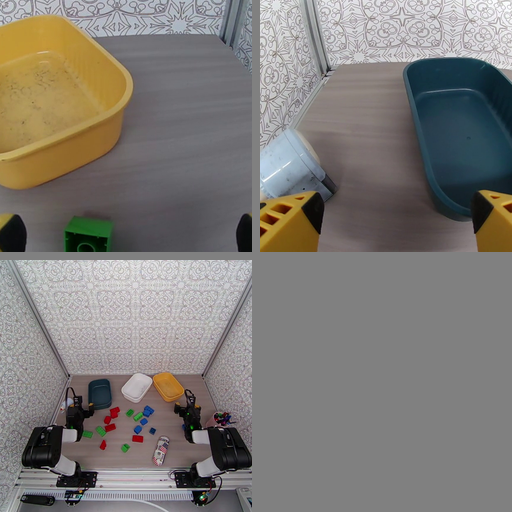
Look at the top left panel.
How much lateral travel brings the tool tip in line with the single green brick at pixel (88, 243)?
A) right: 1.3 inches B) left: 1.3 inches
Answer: B
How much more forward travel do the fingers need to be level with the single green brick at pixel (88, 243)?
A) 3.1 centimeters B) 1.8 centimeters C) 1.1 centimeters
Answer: A
